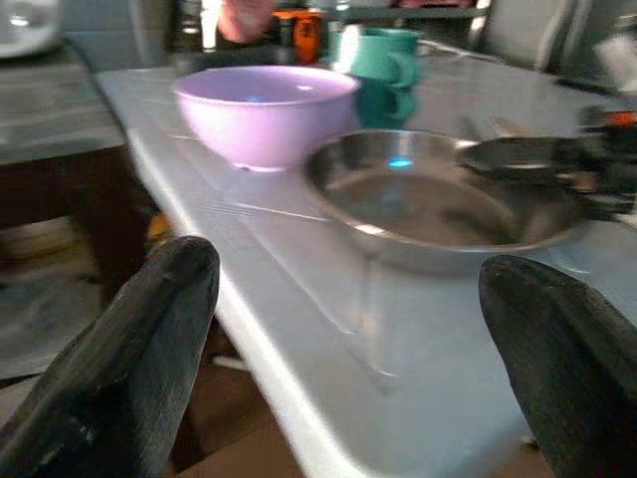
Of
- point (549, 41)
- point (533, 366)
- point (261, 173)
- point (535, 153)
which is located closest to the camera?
point (533, 366)

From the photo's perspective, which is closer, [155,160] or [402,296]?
[402,296]

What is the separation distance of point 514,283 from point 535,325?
0.01m

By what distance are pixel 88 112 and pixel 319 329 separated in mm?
428

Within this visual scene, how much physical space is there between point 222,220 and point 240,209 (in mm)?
15

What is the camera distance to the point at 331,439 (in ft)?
0.48

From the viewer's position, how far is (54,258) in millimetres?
937

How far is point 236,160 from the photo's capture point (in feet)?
1.05

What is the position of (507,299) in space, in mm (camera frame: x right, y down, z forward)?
(40, 13, 88)

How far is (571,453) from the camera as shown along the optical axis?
0.216 feet

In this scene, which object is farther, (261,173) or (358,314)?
(261,173)

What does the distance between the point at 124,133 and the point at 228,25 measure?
35.5 cm

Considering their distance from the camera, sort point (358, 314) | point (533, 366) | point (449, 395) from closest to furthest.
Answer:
1. point (533, 366)
2. point (449, 395)
3. point (358, 314)

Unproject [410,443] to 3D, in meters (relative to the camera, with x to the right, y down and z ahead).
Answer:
(0.030, 0.070, 0.137)

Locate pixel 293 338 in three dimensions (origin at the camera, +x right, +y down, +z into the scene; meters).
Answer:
(-0.012, 0.044, 0.178)

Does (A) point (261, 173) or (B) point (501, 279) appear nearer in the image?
(B) point (501, 279)

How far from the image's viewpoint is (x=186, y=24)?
0.76 m

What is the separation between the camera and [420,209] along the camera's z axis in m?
0.28

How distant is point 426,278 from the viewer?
0.21 metres

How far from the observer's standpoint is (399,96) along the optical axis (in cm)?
34.5

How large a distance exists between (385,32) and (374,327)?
25.7 centimetres

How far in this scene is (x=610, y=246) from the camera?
23.9 cm

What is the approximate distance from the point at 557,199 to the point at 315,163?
0.506 ft
